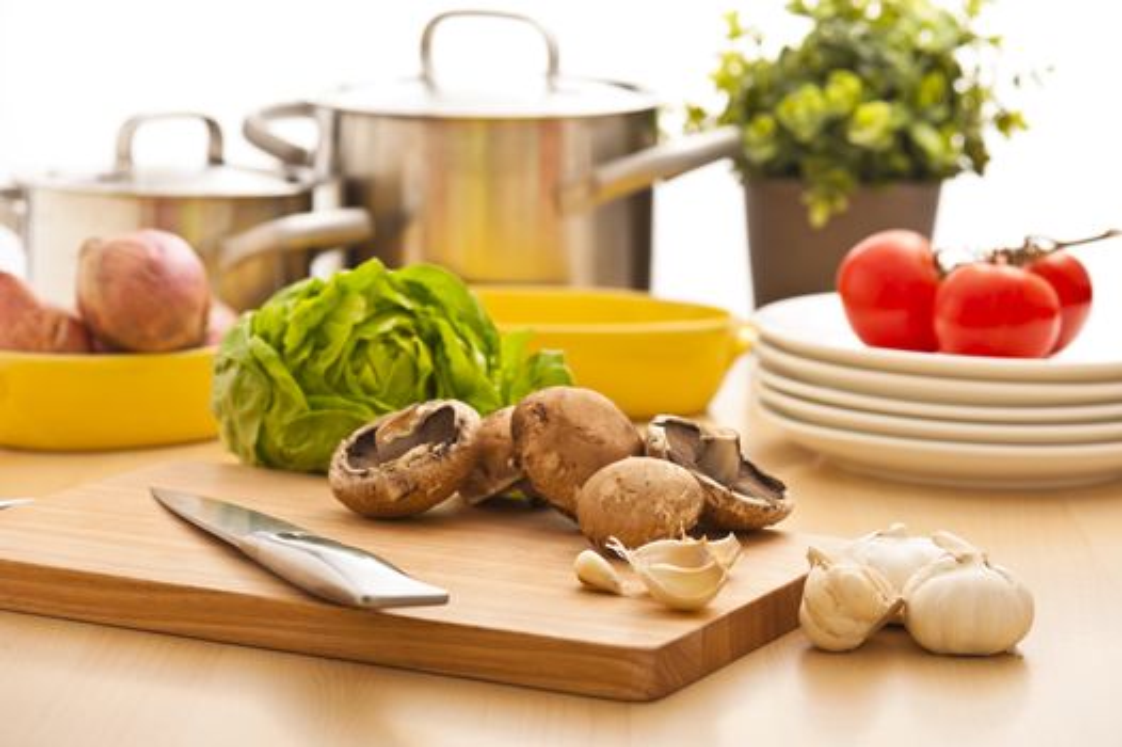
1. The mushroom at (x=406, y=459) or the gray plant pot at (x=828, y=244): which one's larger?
the gray plant pot
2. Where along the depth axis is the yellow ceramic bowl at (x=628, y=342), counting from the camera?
1.81 metres
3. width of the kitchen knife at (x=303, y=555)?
0.02 metres
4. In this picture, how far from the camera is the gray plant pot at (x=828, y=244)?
2.12 metres
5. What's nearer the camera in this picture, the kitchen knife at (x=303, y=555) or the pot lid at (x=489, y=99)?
the kitchen knife
